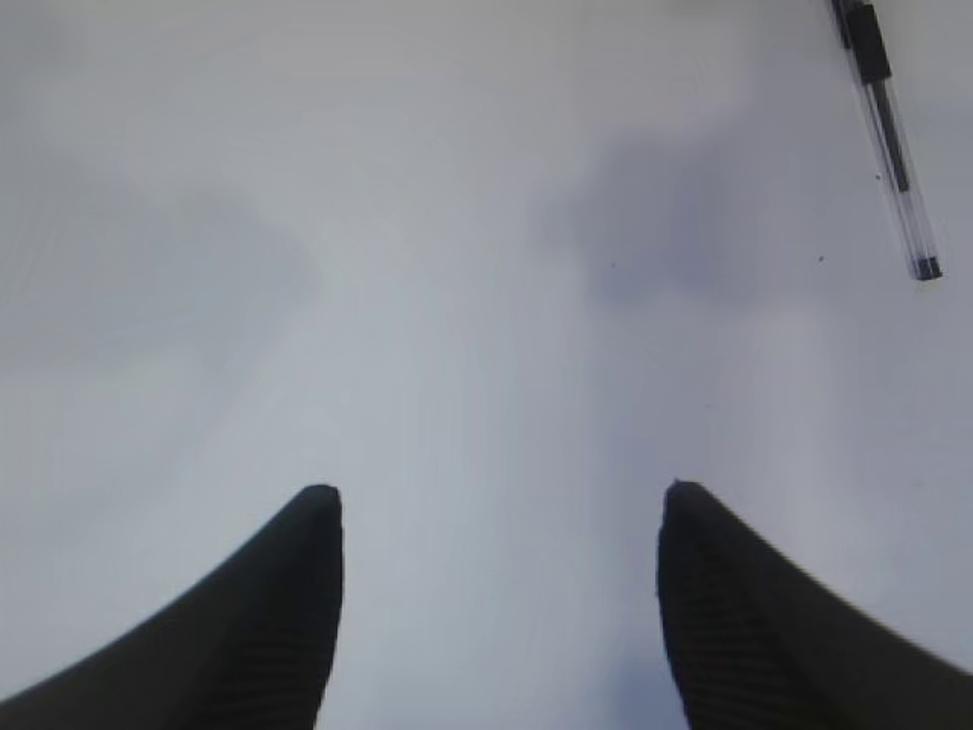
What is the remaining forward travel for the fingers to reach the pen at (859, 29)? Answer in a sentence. Moving straight along its axis, the tool tip reaches the level of the pen at (859, 29) after 22.6 centimeters.
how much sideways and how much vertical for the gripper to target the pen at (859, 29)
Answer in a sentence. To line the gripper up with the pen at (859, 29), it should move 14.5 centimeters to the right and 8.0 centimeters up.
